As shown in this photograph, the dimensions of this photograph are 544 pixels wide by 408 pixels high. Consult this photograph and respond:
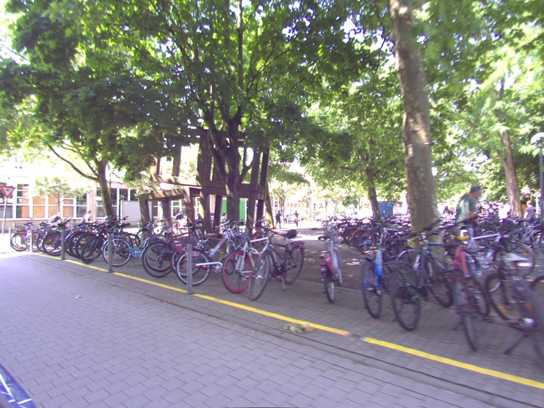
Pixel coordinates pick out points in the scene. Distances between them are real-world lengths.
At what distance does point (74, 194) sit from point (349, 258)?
26.2 meters

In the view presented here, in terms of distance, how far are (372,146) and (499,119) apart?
16144 millimetres

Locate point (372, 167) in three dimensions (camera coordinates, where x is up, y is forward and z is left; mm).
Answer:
(2834, 27415, -8104)

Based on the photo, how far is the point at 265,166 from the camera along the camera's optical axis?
14888mm

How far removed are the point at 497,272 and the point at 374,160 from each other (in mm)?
20830

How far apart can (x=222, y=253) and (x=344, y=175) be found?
88.7ft

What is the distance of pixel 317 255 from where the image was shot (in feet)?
34.9

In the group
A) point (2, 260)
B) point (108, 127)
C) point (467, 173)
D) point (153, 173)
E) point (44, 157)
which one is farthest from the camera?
point (467, 173)

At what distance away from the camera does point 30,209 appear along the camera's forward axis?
29.1m

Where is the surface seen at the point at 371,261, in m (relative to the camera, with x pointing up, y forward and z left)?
(-1.46, 8.90, -2.60)

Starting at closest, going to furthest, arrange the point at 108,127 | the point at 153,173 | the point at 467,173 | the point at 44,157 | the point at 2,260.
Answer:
the point at 108,127 < the point at 2,260 < the point at 153,173 < the point at 44,157 < the point at 467,173

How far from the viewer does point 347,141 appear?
11488 mm

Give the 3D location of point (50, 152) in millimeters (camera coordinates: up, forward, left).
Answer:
(2499, 16562, 10929)

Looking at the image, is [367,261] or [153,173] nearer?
[367,261]

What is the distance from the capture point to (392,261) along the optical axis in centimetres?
874

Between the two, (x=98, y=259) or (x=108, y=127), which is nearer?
(x=108, y=127)

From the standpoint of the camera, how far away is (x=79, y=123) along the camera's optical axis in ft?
24.4

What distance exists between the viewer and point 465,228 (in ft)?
23.0

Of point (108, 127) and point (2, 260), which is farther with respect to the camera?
point (2, 260)

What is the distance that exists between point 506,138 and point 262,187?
1852 cm

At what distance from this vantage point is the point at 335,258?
940 cm

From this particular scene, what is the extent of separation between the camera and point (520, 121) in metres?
23.5

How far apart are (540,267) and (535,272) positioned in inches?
38.8
